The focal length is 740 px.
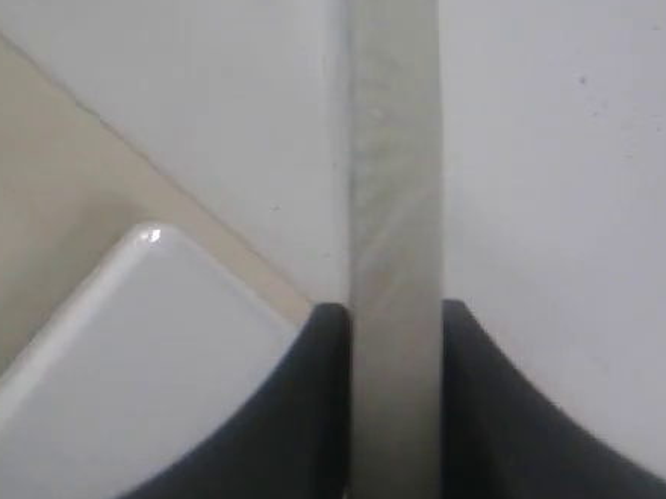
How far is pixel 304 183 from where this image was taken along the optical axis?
1.695 feet

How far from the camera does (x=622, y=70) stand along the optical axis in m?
0.385

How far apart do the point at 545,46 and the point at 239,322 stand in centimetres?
29.1

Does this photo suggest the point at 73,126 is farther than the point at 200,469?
Yes

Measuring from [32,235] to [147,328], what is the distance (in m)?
0.091

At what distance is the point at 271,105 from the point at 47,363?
0.657 feet

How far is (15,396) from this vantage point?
0.420m

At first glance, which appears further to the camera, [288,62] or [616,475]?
[288,62]

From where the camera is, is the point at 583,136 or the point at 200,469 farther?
the point at 583,136

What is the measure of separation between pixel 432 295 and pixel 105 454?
379 mm

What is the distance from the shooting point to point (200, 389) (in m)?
0.500

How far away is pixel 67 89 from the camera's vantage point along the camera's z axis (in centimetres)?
53.4

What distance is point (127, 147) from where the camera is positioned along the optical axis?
552mm

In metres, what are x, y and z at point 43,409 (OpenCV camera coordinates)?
(-0.156, 0.085, 0.427)

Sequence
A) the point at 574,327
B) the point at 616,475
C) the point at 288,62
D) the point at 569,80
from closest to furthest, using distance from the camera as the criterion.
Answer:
the point at 616,475, the point at 569,80, the point at 288,62, the point at 574,327

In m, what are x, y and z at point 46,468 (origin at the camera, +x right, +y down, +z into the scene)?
(-0.148, 0.112, 0.413)

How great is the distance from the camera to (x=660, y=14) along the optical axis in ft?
1.182

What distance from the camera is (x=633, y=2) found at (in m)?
0.360

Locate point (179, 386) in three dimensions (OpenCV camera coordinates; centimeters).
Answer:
(-9.7, 8.6, 49.1)

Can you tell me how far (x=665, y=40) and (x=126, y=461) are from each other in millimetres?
373

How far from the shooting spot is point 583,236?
46.7 cm

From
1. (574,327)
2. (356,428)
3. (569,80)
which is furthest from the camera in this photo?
(574,327)

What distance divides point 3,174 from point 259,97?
0.542ft
